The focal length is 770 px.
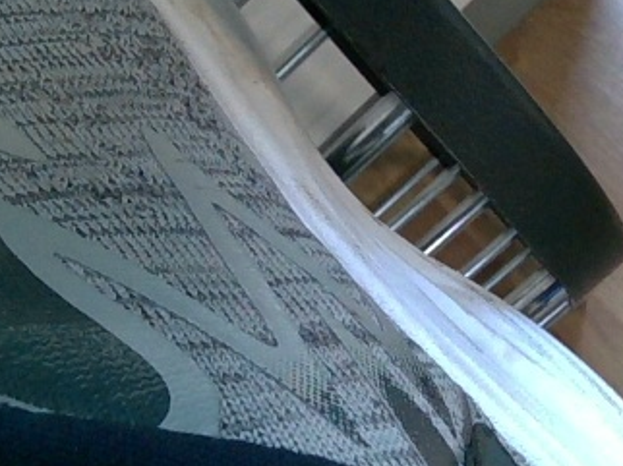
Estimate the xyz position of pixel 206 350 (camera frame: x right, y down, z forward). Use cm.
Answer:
(-1.1, 1.2, 8.1)

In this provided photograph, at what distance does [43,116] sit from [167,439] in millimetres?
66

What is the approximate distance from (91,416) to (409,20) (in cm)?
10.2

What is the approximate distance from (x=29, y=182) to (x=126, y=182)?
0.040 feet

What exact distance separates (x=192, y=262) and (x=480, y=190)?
7.4 centimetres

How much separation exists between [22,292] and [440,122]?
3.48 inches

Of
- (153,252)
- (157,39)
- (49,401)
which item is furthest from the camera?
(157,39)

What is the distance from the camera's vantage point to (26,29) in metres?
0.13

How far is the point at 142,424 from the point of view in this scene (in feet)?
0.23

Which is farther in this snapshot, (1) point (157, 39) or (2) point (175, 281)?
(1) point (157, 39)

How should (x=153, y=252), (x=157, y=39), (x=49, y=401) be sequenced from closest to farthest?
1. (x=49, y=401)
2. (x=153, y=252)
3. (x=157, y=39)

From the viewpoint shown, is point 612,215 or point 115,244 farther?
point 612,215

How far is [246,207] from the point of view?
0.12 m

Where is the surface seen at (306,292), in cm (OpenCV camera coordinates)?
(0.0, 0.8, 9.8)

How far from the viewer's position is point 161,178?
113 millimetres

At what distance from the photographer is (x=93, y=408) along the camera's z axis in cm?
7.3

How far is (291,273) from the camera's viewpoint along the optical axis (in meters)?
0.10

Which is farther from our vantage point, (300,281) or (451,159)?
(451,159)

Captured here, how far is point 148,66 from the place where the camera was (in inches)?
5.38

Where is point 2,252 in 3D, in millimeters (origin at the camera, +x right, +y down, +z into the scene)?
(-35, 2, 93)

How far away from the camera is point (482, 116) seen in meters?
0.15

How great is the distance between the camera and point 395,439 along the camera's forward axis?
0.08 meters

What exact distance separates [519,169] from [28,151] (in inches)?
3.47
